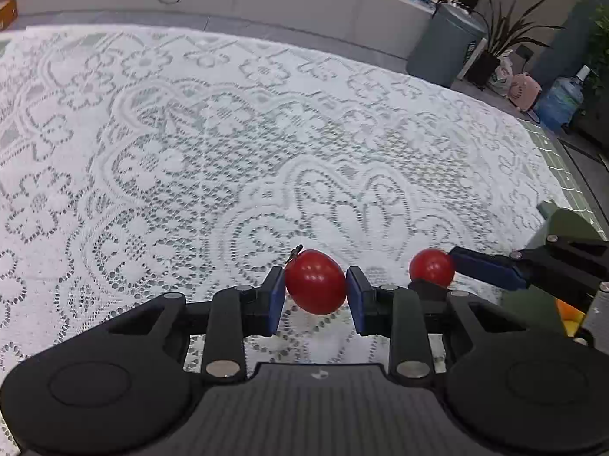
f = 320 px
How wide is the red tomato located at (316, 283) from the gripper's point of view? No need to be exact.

1 in

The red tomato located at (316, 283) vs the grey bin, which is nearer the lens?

the red tomato

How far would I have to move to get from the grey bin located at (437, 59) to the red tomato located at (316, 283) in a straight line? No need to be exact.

58 in

